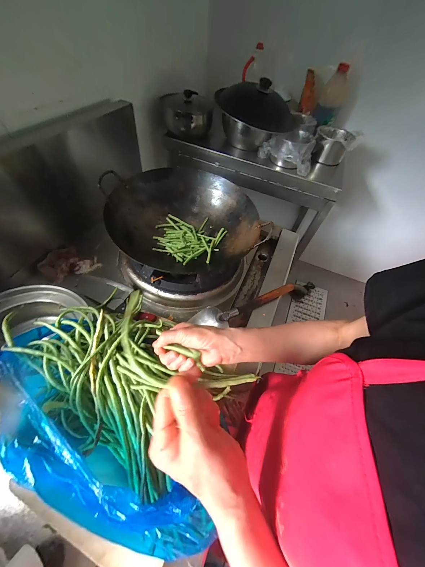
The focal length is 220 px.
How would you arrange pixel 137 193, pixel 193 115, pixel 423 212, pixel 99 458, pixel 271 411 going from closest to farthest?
pixel 271 411 < pixel 99 458 < pixel 137 193 < pixel 193 115 < pixel 423 212

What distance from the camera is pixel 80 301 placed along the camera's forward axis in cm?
56.6

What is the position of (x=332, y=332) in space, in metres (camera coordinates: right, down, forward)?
(0.205, 0.083, 0.376)

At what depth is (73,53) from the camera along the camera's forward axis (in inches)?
37.39

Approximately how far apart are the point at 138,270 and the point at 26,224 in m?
0.494

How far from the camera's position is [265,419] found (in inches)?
13.69

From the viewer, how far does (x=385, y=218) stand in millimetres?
1292

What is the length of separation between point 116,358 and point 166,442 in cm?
26.7

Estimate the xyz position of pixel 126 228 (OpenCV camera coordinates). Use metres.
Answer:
(-0.258, -0.166, 0.659)

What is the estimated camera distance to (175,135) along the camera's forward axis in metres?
0.954

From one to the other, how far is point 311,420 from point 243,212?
0.608 meters

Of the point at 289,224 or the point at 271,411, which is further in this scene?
the point at 289,224

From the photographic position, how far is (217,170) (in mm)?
992

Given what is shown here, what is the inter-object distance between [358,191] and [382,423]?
4.323 ft

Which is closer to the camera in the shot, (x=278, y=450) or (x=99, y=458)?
(x=278, y=450)

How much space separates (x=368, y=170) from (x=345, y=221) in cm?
34.5

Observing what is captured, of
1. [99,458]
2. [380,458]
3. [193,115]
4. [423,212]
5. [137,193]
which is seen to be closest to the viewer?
[380,458]

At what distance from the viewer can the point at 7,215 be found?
735 millimetres

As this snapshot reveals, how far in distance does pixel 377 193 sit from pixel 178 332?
4.472 ft

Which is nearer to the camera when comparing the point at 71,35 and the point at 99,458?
the point at 99,458

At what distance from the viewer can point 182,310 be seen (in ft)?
2.114

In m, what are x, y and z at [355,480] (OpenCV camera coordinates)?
(0.102, 0.141, 0.157)

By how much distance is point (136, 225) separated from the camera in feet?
2.272
